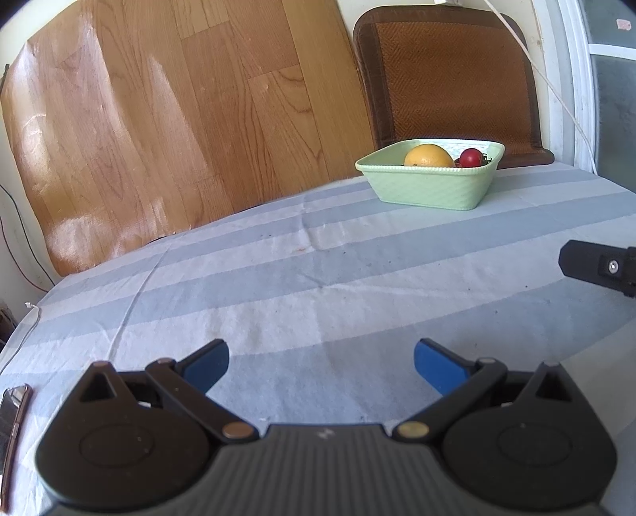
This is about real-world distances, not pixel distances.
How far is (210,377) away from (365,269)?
16.1 centimetres

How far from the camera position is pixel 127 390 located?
66 millimetres

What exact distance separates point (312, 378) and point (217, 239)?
0.289m

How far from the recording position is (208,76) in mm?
377

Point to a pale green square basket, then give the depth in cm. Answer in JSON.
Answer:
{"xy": [433, 186], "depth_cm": 29.4}

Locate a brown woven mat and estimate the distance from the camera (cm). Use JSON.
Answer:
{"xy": [449, 79], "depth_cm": 39.9}

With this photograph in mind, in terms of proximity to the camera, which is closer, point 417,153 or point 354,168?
point 417,153

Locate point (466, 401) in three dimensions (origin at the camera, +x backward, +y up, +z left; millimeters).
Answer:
(-67, -34, -37)

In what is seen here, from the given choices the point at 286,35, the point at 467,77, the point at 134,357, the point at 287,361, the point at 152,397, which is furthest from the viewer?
the point at 467,77

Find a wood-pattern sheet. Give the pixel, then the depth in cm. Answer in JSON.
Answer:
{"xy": [179, 119], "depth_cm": 40.7}

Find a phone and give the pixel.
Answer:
(14,421)

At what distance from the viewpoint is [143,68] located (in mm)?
342

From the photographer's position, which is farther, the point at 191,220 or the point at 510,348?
the point at 191,220

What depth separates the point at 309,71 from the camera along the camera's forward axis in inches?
15.48

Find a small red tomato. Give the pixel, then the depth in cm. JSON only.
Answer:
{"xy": [471, 157], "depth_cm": 26.8}

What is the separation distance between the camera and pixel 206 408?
6.5 cm

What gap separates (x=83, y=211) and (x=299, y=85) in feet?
1.634

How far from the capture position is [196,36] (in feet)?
1.090

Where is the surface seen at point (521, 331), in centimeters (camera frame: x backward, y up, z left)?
(-15.0, -3.6, -12.0)

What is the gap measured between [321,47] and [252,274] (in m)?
0.377

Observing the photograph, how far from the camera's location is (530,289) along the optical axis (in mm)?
175

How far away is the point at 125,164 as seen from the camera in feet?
1.407
